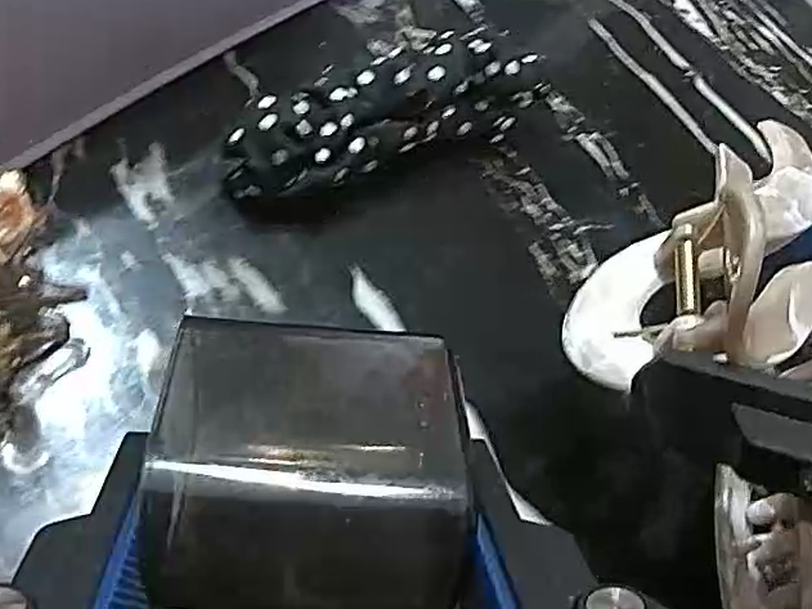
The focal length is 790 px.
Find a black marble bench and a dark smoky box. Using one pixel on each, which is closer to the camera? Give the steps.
Black marble bench: pixel (623, 26), depth ≈ 28.7 cm
Dark smoky box: pixel (308, 489), depth ≈ 9.4 cm
Depths: 9.4 < 28.7
Closer: dark smoky box
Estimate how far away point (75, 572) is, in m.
0.084
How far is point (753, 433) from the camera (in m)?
0.112
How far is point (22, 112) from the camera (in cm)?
17.5
